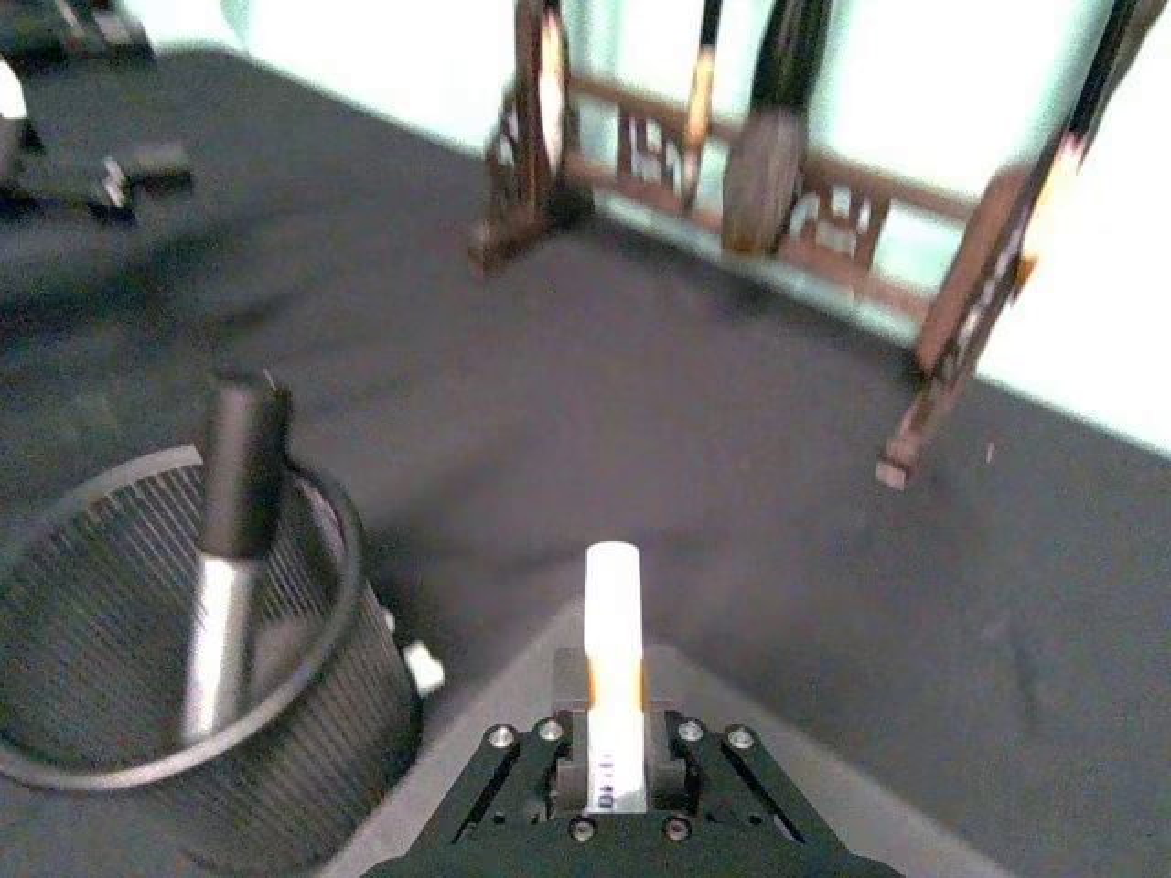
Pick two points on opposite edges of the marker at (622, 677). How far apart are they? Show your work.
Actual size ≈ 1.1 cm
Edge pixels: (588, 678), (643, 677)
Size in the image = √((643 - 588)² + (678 - 677)²) = 55 px
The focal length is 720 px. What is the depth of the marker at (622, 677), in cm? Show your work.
Distance from the camera = focal length × actual size / size in the image = 720 × 1.1 / 55 = 14.4 cm
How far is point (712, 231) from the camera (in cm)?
35.0
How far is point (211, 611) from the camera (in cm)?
18.0
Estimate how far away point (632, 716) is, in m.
0.14
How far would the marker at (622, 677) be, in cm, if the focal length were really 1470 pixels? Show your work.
Distance from the camera = focal length × actual size / size in the image = 1470 × 1.1 / 55 = 29.4 cm
